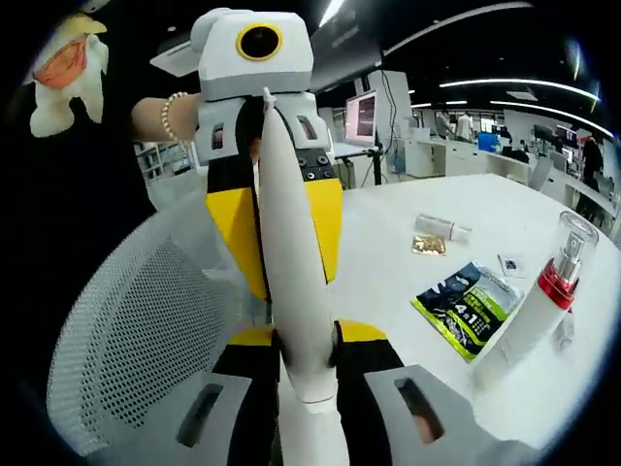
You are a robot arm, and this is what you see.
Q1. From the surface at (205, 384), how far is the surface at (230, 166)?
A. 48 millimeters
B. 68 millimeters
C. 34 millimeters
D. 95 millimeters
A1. D

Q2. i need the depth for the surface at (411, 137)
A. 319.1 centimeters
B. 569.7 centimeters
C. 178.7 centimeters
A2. A

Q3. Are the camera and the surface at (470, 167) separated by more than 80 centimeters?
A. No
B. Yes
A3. B

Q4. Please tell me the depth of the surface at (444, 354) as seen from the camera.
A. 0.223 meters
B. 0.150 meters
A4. B

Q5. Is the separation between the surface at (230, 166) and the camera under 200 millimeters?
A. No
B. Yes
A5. B

